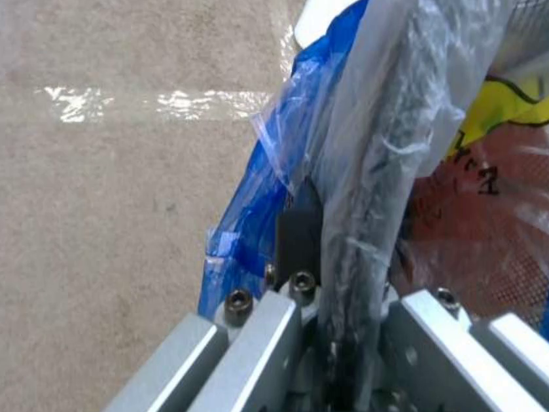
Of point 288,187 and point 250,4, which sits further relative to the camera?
point 250,4

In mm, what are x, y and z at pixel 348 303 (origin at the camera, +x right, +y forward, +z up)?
(20, 86, -20)

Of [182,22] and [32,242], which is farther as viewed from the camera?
[182,22]

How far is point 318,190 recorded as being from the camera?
0.125 m

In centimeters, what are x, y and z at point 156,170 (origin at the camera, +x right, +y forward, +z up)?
(-16.9, 46.3, 3.8)

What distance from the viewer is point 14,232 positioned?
1.270 ft

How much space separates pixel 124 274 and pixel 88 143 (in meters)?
0.148

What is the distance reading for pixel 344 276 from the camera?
86 millimetres

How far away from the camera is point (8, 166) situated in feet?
1.331

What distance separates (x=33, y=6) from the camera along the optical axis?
1.562 feet

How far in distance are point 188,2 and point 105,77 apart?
18.4cm

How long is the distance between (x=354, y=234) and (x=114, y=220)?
41.2cm

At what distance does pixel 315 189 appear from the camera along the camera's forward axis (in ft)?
0.418

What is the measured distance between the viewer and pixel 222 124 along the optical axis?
0.520 m

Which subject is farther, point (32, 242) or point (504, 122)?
point (32, 242)

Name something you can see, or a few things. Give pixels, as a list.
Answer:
- clear liner bag (366, 131)

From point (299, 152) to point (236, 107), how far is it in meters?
0.422

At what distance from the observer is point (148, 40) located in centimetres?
52.1
